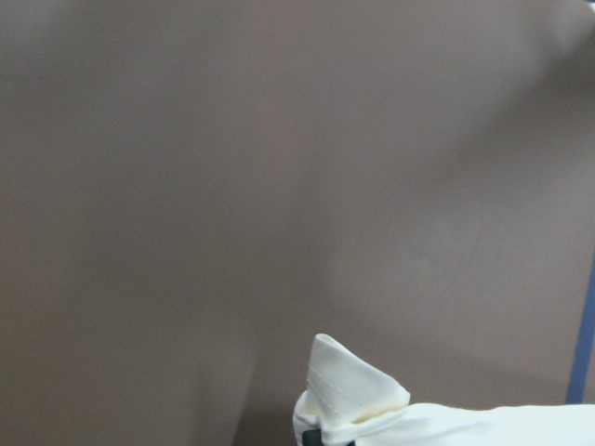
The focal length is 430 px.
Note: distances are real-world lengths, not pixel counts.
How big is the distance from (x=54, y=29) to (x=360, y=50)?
176 millimetres

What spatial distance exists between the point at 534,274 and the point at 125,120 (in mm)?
244

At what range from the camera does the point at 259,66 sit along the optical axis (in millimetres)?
254

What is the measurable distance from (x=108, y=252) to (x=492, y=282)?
8.11 inches

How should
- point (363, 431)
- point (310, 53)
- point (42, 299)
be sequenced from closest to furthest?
point (363, 431)
point (42, 299)
point (310, 53)

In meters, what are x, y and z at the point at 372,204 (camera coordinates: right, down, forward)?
(0.042, -0.012, 0.243)

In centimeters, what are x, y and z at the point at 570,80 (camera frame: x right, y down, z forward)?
(18.5, -9.9, 29.2)

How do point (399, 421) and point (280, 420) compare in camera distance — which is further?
point (280, 420)

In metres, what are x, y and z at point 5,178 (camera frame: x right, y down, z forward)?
(-0.145, -0.023, 0.213)

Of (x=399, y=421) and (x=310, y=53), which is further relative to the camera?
(x=310, y=53)

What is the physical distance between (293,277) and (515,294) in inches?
5.02

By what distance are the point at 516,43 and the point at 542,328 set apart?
0.188m

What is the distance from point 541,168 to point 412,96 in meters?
0.093

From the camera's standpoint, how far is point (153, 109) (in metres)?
0.236

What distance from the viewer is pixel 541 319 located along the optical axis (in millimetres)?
243

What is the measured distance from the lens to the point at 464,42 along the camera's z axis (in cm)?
28.4

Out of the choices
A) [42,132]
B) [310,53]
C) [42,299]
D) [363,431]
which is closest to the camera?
[363,431]

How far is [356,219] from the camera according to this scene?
239 mm

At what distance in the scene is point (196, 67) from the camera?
247 mm

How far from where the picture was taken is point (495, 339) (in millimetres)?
235

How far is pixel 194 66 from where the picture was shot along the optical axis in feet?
0.809

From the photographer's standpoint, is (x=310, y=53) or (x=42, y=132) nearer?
(x=42, y=132)

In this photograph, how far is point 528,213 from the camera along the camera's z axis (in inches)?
10.22
